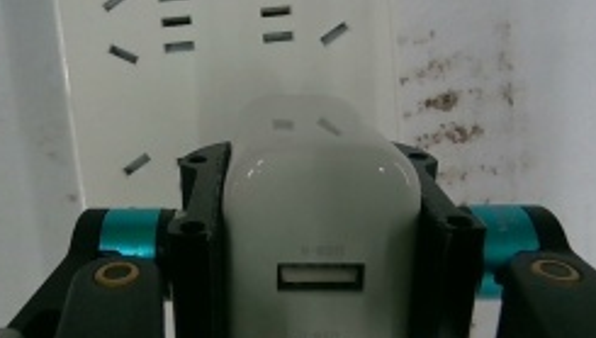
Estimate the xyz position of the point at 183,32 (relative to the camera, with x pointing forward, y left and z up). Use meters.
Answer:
(0.131, 0.029, 0.035)

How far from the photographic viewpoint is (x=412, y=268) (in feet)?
0.280

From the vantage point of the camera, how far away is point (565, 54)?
0.173 metres

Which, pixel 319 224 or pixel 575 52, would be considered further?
pixel 575 52

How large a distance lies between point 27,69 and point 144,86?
0.163 feet

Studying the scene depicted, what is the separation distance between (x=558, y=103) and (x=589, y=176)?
0.026m

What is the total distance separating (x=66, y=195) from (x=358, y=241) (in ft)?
0.375

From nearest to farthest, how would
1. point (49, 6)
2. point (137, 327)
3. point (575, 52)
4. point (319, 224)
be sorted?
point (137, 327)
point (319, 224)
point (49, 6)
point (575, 52)

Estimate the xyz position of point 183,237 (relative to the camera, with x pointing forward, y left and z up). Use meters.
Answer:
(0.073, 0.016, -0.009)

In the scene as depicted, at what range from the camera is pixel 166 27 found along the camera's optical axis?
0.427 ft

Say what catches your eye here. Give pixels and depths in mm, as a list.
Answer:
- white charger block [319, 290]: 83 mm

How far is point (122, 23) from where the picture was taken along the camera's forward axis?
5.07 inches

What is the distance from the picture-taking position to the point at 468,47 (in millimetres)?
169

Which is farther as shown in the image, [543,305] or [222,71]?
[222,71]

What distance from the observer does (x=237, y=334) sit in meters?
0.084

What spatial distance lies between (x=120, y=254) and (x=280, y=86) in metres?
0.069

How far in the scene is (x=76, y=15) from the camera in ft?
0.417

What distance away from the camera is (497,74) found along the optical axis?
0.561ft
